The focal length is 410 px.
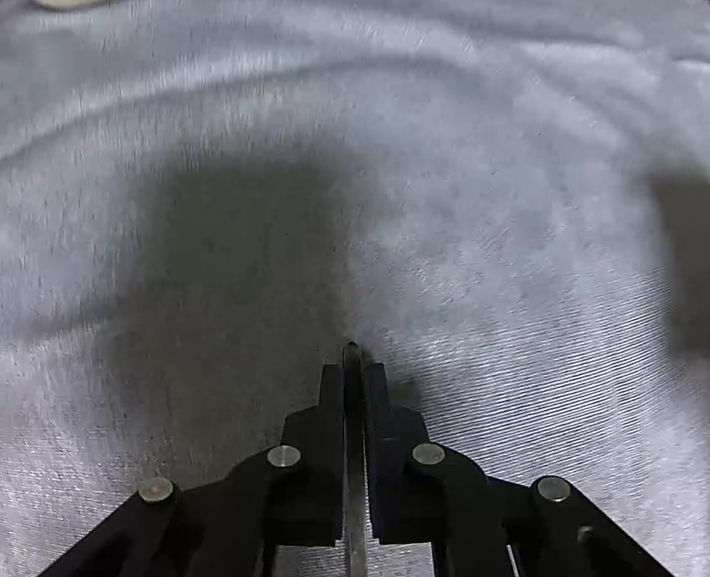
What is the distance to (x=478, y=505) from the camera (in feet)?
0.204

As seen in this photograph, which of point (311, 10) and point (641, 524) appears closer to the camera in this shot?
point (641, 524)

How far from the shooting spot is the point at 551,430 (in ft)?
0.424

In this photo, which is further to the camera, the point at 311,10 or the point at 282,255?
the point at 311,10

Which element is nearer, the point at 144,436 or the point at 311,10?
the point at 144,436

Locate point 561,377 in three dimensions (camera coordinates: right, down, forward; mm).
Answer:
(76, 33, 134)

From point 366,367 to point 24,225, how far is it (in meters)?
0.159

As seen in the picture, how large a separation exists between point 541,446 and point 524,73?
167 mm

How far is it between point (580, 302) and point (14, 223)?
24.5 centimetres

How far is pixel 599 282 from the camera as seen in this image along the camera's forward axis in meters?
0.144

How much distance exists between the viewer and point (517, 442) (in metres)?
0.128

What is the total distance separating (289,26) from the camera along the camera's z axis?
16.7cm

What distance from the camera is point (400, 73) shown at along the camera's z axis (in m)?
0.162

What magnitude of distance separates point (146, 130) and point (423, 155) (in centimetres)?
11.7

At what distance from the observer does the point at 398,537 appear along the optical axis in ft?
0.209

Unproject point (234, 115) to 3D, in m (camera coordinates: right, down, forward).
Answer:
(-0.050, -0.071, 0.152)

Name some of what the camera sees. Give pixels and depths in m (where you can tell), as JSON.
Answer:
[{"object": "thin silver utensil handle", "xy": [352, 414]}, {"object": "wrinkled grey cloth", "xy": [281, 115], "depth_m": 0.153}]

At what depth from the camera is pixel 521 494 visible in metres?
0.067
